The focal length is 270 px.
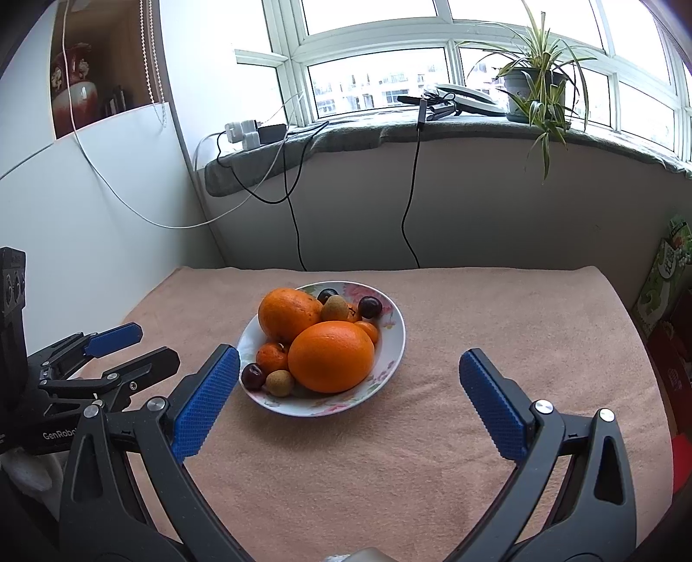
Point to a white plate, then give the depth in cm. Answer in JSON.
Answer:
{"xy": [396, 342], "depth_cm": 24.1}

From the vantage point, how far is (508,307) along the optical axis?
276mm

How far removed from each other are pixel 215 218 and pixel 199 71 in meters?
0.426

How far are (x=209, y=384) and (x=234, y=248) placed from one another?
61.5 cm

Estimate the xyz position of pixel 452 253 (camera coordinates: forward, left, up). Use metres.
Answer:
(0.481, -0.201, 0.038)

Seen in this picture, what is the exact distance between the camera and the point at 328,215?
504 mm

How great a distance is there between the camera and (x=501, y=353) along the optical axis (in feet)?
0.753

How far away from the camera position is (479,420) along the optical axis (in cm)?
18.0

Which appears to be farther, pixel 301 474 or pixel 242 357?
pixel 242 357

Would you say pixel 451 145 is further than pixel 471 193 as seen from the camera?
No

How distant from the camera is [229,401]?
0.241 meters

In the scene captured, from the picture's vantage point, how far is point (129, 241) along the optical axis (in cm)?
39.8

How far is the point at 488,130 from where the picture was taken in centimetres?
34.7

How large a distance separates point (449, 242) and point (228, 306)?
40.1 centimetres

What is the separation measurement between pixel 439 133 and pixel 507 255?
0.869 feet

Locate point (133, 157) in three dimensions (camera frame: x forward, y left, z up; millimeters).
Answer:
(377, 442, 238)

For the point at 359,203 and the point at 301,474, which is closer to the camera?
the point at 301,474

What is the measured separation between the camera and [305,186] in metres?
0.483
